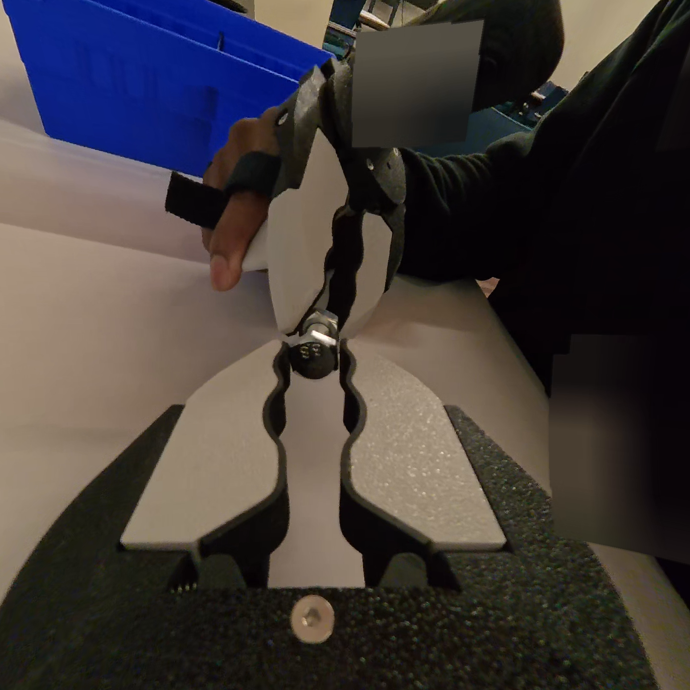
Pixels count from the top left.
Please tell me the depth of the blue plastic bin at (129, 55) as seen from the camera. About 27.3 centimeters.
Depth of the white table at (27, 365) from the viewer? About 16.3 centimeters.
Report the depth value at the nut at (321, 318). About 14.0 centimeters.
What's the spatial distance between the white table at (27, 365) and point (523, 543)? About 21.3 centimeters.
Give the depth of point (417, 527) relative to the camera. About 6.4 centimeters.
